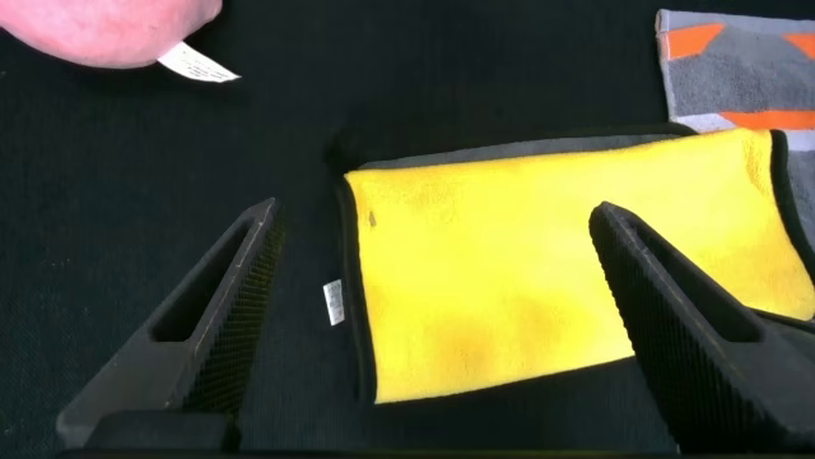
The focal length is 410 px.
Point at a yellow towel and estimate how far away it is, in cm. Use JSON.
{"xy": [493, 314], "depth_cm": 24.7}
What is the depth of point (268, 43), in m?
0.28
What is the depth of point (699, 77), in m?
0.31
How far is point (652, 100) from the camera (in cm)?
31.1
